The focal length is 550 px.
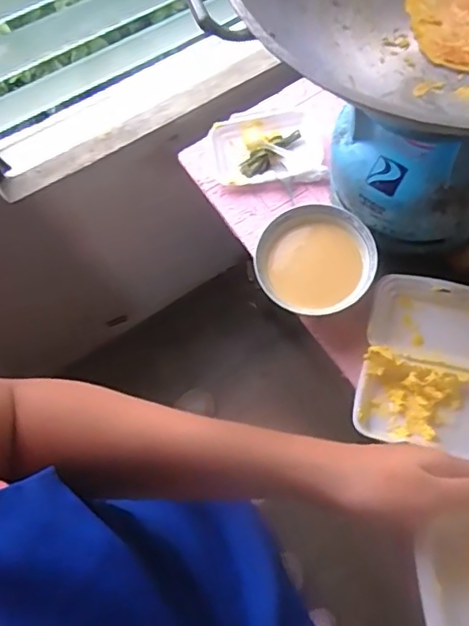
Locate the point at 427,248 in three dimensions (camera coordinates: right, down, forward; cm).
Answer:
(28.6, -9.7, 77.9)

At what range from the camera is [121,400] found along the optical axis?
403 millimetres

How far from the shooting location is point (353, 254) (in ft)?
3.09

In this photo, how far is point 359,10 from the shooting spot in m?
0.56

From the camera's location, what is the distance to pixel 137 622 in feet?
0.97

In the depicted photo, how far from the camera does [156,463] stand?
0.38m

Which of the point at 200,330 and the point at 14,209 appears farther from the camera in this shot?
the point at 200,330

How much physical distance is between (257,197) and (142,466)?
23.34 inches

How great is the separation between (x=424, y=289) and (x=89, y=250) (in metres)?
0.73

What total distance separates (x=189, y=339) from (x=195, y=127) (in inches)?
25.03

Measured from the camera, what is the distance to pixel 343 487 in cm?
33.7

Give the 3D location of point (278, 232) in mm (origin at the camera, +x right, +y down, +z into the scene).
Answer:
(68, -122, 804)

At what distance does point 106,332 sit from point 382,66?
3.626 ft

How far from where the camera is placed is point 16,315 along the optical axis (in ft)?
4.28

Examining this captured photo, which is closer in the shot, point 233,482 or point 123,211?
point 233,482

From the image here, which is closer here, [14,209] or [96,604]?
[96,604]

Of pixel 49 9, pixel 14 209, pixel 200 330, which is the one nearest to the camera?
pixel 49 9

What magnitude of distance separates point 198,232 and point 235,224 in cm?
45.1

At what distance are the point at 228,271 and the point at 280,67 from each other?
0.66 metres

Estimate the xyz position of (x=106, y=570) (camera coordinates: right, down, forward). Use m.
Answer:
(-0.061, 0.125, 0.299)

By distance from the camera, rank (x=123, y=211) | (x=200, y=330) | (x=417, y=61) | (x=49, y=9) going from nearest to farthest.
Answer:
(x=417, y=61)
(x=49, y=9)
(x=123, y=211)
(x=200, y=330)

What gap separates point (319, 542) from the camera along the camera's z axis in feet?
4.09

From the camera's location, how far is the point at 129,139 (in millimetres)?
969
